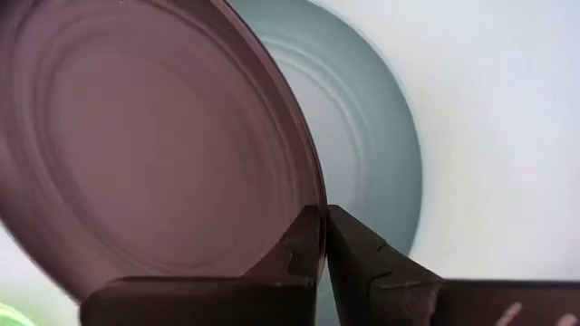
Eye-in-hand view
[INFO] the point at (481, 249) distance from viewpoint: 19.5 centimetres
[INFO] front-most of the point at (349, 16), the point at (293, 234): the point at (293, 234)
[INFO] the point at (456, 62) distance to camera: 20.3 centimetres
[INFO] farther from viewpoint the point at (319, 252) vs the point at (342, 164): the point at (342, 164)
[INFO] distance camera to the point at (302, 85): 19.6 centimetres
